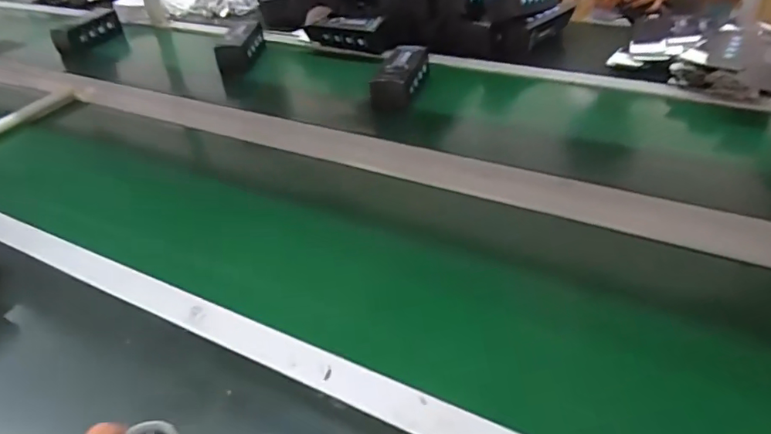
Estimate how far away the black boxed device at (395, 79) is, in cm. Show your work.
Edge pixels: (416, 45), (380, 110)
Real size ~ 13.3 cm
Size in the image = sqrt((416 - 380)**2 + (110 - 45)**2) = 74 px
Focal length ~ 530 px
Depth = focal length * real size / size in the image = 530 * 13.3 / 74 = 95.3 cm
